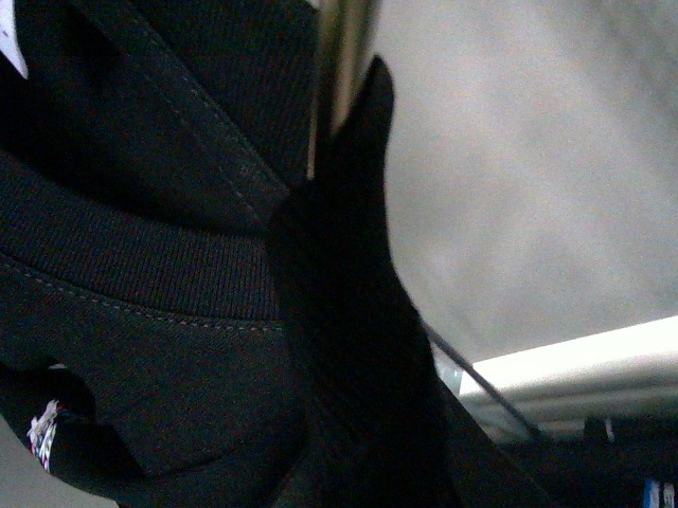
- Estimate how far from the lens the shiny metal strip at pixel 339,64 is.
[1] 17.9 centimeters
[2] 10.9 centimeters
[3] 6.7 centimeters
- [3] 6.7 centimeters
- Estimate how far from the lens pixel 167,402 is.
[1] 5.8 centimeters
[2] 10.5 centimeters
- [2] 10.5 centimeters
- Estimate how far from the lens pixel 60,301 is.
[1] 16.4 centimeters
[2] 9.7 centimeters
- [2] 9.7 centimeters
